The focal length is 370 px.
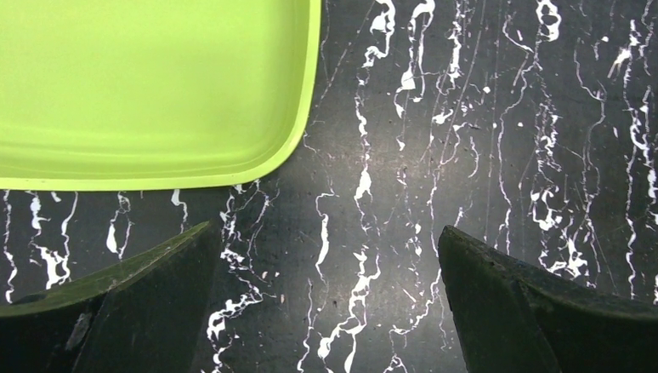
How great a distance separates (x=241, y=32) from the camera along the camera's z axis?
34.4 centimetres

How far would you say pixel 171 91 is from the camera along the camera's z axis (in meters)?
0.341

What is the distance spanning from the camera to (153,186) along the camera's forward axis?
266 mm

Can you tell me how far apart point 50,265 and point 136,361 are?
33.2 cm

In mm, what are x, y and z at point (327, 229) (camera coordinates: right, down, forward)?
(-1, 41, 355)

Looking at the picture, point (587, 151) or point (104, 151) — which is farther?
point (587, 151)

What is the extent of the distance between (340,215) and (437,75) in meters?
0.167

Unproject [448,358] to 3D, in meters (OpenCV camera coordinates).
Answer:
(0.120, 0.171, 0.364)

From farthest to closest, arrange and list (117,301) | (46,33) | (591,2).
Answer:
(591,2) → (46,33) → (117,301)

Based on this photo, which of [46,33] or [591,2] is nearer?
[46,33]

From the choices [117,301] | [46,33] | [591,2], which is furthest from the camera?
[591,2]

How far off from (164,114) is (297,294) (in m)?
0.211

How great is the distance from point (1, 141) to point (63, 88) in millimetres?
72

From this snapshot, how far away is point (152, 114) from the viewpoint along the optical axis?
1.118 feet

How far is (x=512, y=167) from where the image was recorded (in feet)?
1.196

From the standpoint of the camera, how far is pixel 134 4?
338mm

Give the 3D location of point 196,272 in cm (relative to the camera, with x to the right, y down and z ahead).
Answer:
(-4.5, 2.9, 12.5)

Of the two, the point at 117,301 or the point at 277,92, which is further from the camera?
the point at 277,92

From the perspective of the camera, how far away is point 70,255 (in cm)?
34.2

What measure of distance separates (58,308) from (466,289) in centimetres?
10.7

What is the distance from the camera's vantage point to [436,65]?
0.359 metres

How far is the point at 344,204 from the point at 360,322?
116mm

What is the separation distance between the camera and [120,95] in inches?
13.34
